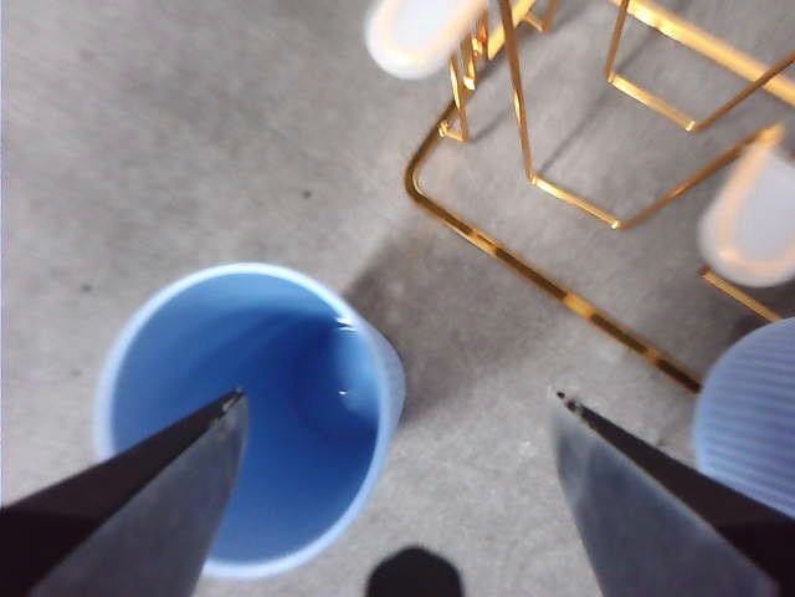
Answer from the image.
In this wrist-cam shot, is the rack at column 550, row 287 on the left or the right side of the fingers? Should be right.
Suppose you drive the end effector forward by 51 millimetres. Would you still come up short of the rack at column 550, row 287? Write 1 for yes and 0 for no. 1
